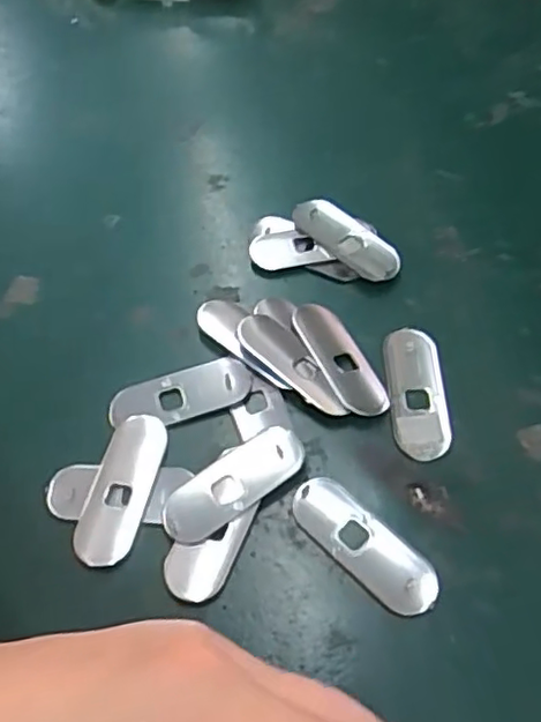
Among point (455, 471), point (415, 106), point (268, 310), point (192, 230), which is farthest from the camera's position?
point (415, 106)

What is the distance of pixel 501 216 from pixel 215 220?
120mm

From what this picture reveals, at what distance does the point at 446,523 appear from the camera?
0.23 metres

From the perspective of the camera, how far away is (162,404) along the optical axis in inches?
9.99

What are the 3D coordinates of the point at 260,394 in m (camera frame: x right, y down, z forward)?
(-0.004, 0.012, 0.255)

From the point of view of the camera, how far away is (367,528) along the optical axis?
229 millimetres

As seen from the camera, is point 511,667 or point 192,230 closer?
point 511,667

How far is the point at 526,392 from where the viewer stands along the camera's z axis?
25.2 centimetres

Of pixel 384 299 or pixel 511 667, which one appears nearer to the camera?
pixel 511 667

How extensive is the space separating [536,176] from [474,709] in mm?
210

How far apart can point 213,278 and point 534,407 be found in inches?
5.02

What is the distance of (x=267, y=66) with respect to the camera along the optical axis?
13.84 inches

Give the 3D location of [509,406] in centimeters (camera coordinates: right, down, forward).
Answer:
(8.3, 1.5, 24.9)

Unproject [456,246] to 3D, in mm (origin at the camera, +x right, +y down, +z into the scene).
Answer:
(75, -47, 286)

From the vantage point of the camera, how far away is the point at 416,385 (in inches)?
9.96

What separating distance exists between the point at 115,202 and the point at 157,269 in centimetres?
4.3

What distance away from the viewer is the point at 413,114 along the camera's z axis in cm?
32.6

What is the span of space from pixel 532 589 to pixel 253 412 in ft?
0.34

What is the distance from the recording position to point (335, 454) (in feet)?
0.80

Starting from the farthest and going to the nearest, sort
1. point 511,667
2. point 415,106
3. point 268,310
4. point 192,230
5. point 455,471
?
1. point 415,106
2. point 192,230
3. point 268,310
4. point 455,471
5. point 511,667

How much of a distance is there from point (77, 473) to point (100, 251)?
100 millimetres

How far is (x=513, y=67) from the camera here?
340mm

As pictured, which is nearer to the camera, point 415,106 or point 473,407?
point 473,407
